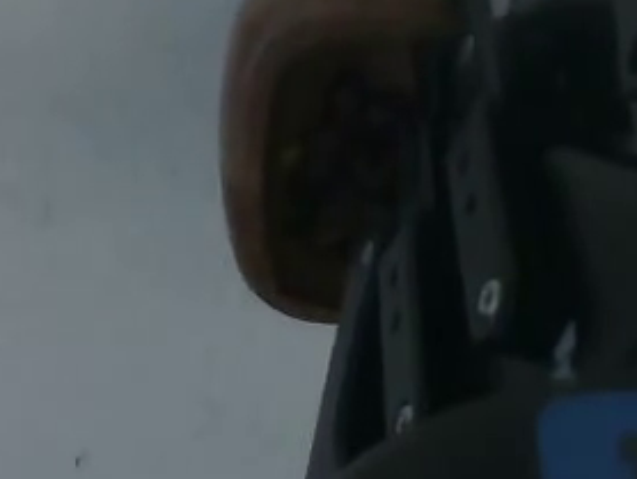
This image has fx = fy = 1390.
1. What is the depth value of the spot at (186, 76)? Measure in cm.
The depth is 40.8 cm.
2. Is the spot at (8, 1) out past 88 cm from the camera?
no
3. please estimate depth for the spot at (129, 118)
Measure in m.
I'd say 0.424 m.
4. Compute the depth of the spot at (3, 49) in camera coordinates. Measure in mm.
403 mm or so.
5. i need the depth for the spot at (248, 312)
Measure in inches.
That's 20.0 in.
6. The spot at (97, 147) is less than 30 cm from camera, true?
no
